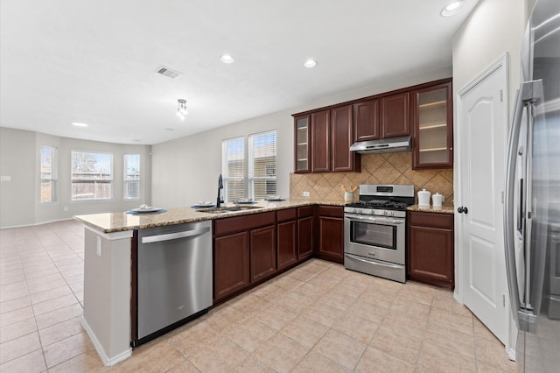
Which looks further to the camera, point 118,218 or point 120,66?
point 120,66

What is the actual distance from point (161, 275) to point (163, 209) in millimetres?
827

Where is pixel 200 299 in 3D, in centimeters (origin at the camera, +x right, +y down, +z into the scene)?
(-71, 102, 213)

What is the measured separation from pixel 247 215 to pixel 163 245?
0.94m

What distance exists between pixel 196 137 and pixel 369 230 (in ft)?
19.0

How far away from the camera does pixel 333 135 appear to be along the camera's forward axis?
3840 mm

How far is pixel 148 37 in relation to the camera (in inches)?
96.7

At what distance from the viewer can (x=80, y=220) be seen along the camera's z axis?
1.97 meters

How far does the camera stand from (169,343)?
1.81 metres

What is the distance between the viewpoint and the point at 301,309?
2.29 meters

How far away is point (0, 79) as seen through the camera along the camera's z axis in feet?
11.1

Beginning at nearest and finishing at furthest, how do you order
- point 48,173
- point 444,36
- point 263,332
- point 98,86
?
point 263,332 < point 444,36 < point 98,86 < point 48,173

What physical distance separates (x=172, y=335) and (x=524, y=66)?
8.58ft

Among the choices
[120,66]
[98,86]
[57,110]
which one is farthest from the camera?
[57,110]

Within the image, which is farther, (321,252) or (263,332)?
(321,252)

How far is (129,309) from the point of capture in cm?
169

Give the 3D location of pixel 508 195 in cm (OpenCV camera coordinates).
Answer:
(89, 4, 93)

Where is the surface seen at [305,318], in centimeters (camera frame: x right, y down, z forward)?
(23, 119, 214)

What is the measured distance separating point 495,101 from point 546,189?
157 centimetres

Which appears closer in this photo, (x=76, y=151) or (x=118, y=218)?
(x=118, y=218)

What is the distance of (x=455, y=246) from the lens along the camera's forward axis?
2.47 meters

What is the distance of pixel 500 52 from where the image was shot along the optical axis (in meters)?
1.77

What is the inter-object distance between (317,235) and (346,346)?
200cm
